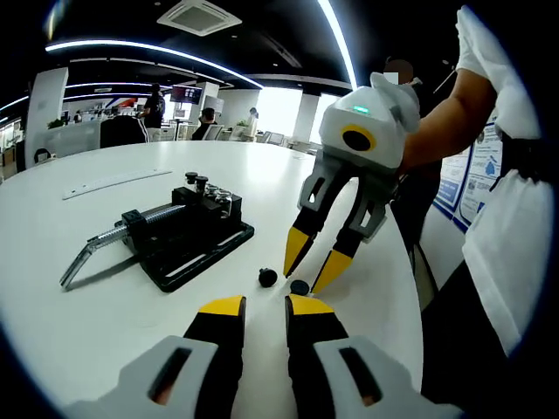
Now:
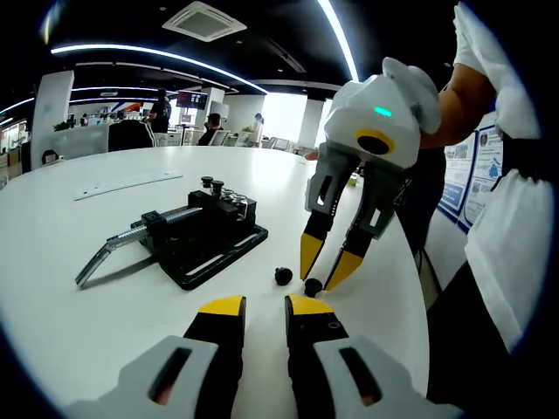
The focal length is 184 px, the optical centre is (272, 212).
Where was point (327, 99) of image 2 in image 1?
[322, 93]
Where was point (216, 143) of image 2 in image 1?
[209, 138]
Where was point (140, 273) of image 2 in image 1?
[122, 274]
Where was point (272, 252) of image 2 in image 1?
[258, 251]
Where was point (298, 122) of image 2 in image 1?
[292, 117]
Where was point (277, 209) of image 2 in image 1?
[266, 205]
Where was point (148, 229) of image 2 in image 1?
[128, 228]
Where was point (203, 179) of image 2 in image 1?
[188, 175]
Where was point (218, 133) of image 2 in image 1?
[212, 127]
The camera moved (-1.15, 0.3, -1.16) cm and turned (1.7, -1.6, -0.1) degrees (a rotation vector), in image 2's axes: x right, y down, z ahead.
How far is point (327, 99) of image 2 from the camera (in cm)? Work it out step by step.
Same point in image 1: (322, 93)
Lens distortion: too large to triangulate
Depth by eye ≈ 474.3 cm
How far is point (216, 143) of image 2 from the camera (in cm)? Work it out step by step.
Same point in image 1: (209, 138)
Lens distortion: too large to triangulate
Depth by eye ≈ 267.6 cm
